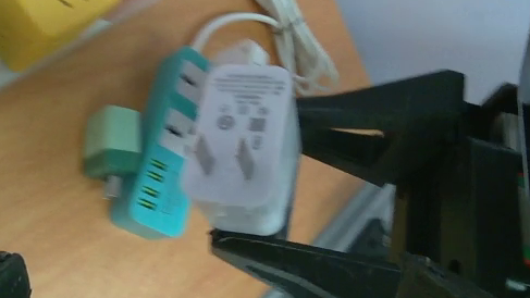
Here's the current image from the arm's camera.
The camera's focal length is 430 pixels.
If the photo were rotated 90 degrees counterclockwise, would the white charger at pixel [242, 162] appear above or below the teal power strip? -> Above
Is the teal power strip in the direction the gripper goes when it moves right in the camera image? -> No
